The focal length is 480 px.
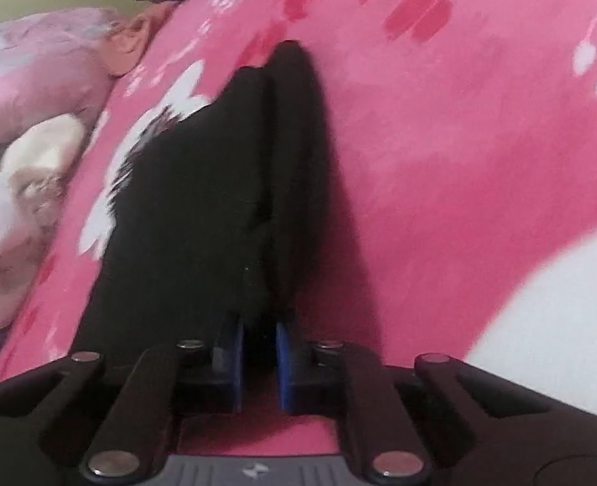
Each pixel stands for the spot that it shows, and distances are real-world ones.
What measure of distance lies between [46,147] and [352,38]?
0.636 meters

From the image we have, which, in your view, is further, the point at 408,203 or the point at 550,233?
the point at 408,203

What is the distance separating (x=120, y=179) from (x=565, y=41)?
1.648 ft

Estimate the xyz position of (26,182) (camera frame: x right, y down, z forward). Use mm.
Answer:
(-437, -93, 692)

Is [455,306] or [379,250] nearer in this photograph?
[455,306]

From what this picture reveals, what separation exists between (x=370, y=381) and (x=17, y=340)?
62.1cm

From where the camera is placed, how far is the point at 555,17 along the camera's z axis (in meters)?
0.183

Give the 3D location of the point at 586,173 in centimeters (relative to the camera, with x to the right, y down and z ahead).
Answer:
(9.8, -2.2, 14.2)

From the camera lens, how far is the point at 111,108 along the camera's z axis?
80.6cm

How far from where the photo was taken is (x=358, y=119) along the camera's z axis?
0.261 m

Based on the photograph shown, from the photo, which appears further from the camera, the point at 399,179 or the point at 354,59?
the point at 354,59

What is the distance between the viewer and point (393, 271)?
187 mm

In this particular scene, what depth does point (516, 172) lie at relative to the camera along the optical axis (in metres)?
0.165

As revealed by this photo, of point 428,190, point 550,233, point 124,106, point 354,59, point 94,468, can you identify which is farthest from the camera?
point 124,106

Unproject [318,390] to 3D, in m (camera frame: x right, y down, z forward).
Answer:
(0.004, 0.029, 0.094)

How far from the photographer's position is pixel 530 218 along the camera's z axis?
0.499 feet

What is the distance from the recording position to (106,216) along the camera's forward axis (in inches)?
20.60

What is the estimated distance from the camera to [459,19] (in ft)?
0.787

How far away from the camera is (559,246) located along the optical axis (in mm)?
138

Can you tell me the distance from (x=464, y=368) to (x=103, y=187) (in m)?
0.587

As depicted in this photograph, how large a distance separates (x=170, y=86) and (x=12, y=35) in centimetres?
79.9

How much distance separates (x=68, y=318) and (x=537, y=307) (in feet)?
1.472

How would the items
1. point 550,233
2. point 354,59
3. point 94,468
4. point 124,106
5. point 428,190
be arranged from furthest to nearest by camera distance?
point 124,106 > point 354,59 > point 428,190 > point 550,233 > point 94,468
